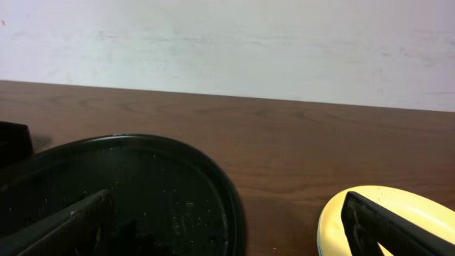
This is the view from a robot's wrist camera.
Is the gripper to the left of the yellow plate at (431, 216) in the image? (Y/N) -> Y
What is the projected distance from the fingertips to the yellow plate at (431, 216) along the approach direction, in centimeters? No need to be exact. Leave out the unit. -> 11
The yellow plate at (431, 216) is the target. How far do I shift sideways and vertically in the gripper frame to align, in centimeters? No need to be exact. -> 22 right and 12 down
